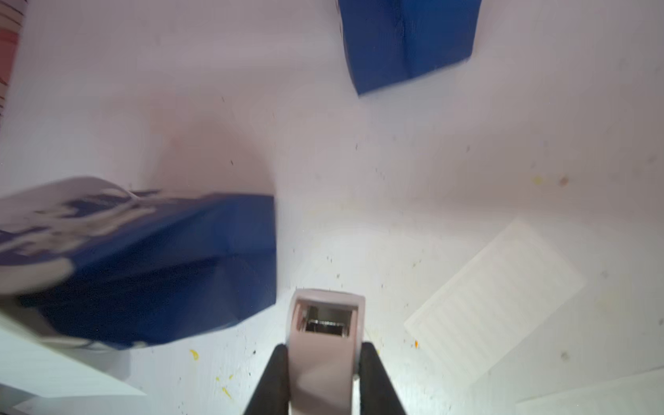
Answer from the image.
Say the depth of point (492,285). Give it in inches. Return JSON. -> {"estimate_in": 9.6}
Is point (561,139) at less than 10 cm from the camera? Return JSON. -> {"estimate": false}
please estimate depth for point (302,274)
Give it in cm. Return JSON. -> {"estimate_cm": 28.7}
